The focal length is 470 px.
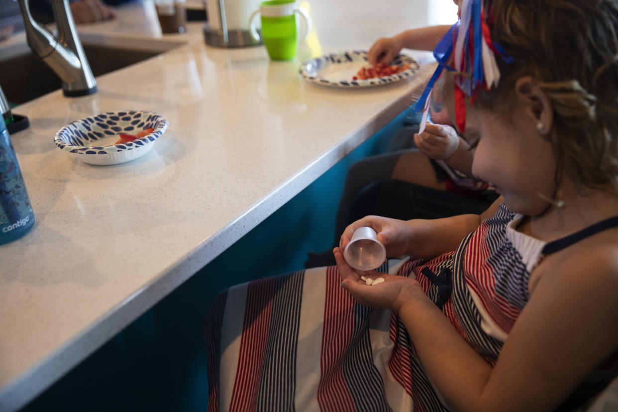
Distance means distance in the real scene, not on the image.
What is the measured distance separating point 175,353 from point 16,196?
1.99ft

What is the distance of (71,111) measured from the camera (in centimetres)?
110

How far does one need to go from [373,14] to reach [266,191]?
1.42m

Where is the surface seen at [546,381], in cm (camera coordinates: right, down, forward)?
(27, 20, 54)

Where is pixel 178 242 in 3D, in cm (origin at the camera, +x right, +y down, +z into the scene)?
(-17, 5, 62)

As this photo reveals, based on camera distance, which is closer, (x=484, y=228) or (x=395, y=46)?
(x=484, y=228)

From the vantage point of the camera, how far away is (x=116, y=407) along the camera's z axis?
992 mm

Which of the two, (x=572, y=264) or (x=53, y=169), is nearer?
(x=572, y=264)

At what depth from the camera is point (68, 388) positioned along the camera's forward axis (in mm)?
889

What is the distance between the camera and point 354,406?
0.67 metres

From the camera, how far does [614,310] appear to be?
50 cm

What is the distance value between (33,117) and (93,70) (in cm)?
83

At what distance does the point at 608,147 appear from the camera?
51 cm

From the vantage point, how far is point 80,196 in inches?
29.1

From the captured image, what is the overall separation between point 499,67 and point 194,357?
0.96 metres

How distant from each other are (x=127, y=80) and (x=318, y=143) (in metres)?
0.69

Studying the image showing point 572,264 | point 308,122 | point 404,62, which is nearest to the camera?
point 572,264

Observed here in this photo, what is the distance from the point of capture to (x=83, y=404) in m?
0.92

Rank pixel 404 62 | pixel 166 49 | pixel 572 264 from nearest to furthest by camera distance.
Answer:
pixel 572 264, pixel 404 62, pixel 166 49

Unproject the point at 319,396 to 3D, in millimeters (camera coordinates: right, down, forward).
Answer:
(16, 281, 697)

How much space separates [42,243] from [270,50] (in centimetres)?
91

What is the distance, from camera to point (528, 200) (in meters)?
0.59

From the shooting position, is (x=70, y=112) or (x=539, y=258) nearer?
(x=539, y=258)
